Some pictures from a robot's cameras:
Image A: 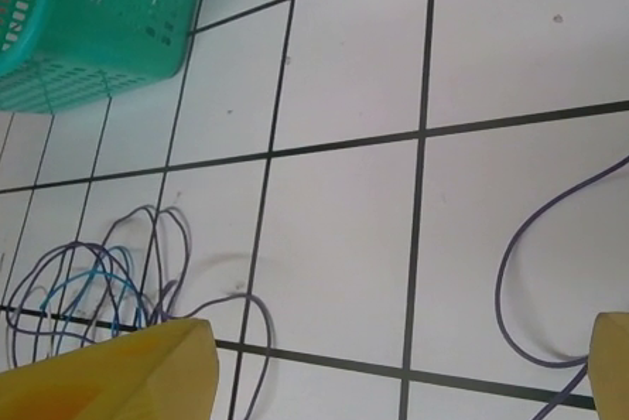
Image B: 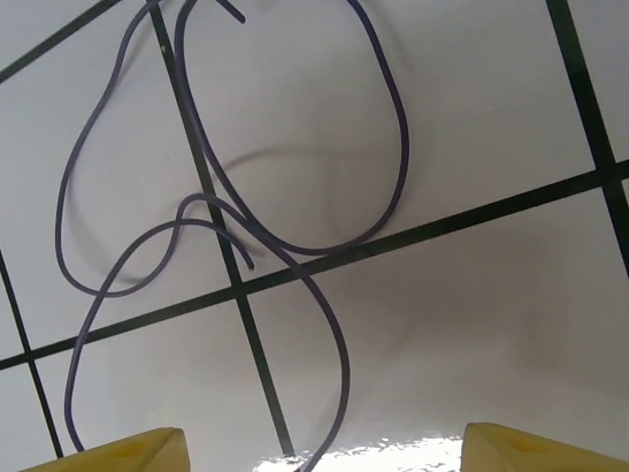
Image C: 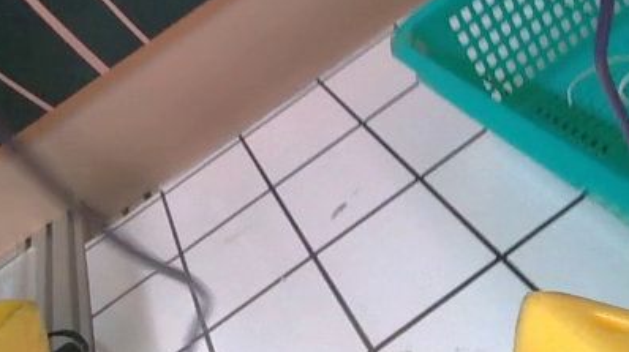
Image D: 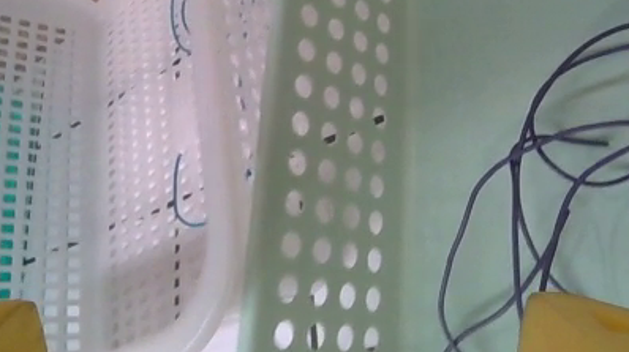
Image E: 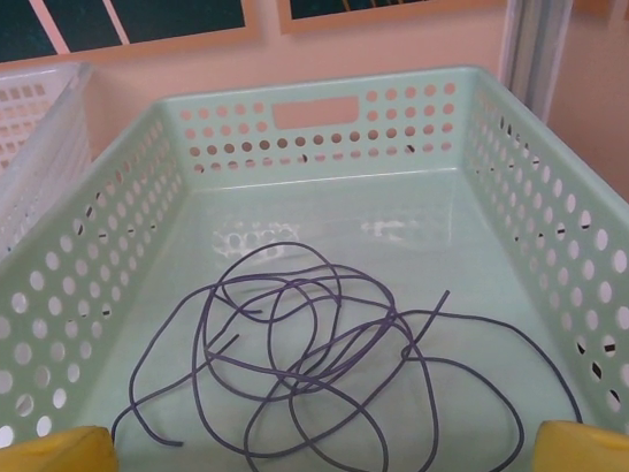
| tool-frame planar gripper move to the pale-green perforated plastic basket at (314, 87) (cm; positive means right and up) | -0.3, +5.2 |
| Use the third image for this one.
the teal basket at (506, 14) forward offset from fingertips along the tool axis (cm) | 36.9 |
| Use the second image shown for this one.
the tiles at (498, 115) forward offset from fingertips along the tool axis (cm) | 4.6 |
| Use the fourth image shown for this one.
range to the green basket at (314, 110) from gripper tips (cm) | 14.8 |
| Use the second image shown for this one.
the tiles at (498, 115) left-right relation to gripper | right |
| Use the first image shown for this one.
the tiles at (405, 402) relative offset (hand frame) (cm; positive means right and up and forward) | +0.4, -11.6, +8.0 |
